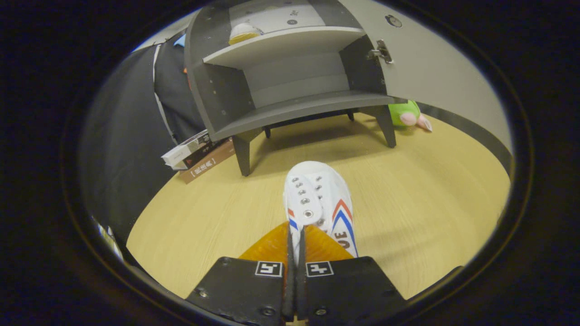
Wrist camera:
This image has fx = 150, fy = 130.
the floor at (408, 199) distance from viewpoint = 7 inches
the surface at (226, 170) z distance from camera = 16 inches
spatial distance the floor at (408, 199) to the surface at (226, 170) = 18 inches
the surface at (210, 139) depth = 18 inches
